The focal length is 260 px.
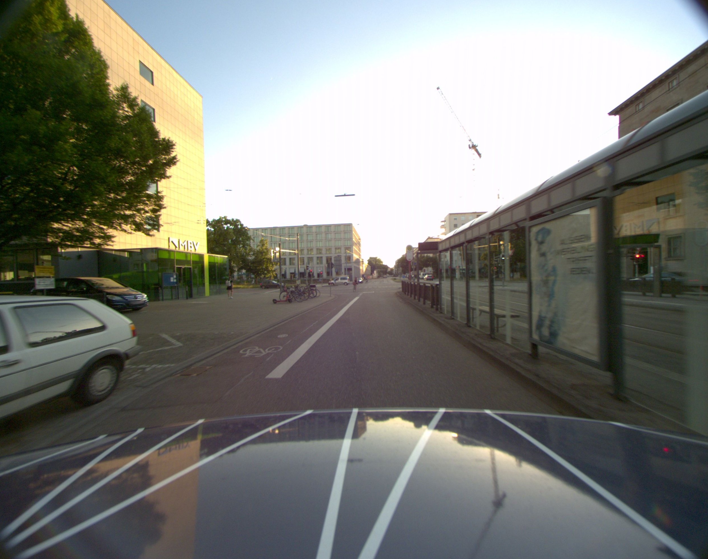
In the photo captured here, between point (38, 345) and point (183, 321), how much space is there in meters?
7.44

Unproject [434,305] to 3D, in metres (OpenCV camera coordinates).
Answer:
(3.30, 1.07, 10.55)

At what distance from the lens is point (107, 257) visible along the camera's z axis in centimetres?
1919

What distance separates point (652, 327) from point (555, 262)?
24.8 feet

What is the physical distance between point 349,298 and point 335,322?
10.5 meters

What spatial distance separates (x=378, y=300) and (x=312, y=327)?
9238mm

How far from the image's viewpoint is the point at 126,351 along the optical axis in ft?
12.6

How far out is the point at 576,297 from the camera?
120 inches

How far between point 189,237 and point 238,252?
31446 mm

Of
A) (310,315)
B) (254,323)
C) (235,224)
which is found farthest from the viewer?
(235,224)

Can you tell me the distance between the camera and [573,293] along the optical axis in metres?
3.10

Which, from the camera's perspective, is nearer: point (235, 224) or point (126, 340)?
point (126, 340)

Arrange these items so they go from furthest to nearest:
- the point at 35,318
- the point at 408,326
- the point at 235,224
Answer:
the point at 235,224 > the point at 408,326 > the point at 35,318

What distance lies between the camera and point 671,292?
40.8 ft

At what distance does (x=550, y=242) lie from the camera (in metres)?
3.47

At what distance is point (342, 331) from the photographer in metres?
7.88

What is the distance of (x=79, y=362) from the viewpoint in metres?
3.13

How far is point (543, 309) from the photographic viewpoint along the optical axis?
3645mm

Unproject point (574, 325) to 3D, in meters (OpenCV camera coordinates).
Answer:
(2.66, 0.56, 3.09)

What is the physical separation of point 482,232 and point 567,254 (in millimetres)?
2538

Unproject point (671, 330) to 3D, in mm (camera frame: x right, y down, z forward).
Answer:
(8899, 1422, 7139)

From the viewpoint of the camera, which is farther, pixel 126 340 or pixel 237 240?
pixel 237 240

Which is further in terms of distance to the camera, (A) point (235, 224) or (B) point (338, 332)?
(A) point (235, 224)
